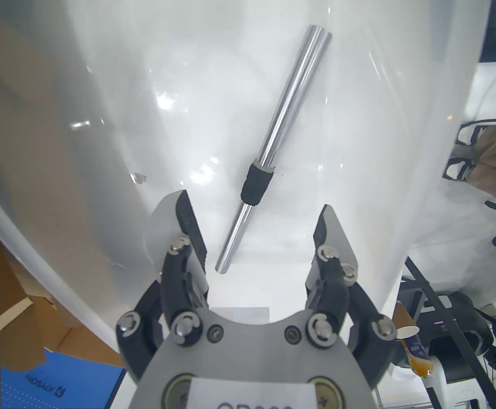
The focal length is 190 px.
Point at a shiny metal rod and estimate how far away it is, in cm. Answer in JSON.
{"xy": [286, 101], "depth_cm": 12.9}
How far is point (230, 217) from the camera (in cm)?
19.1
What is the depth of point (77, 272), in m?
0.121
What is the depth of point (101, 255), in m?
0.141
